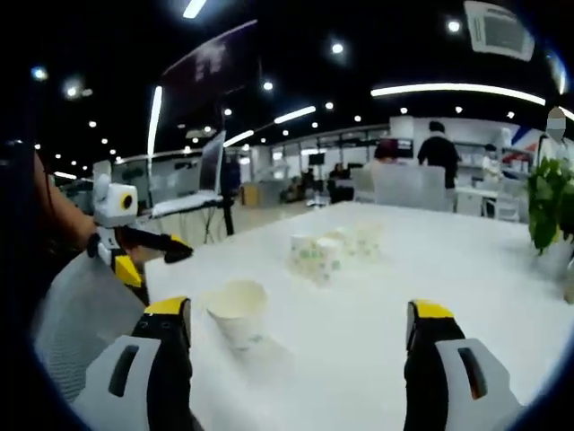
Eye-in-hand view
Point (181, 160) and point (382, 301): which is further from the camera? point (181, 160)
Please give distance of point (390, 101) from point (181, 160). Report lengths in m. 6.40
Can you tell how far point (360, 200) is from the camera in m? 2.51
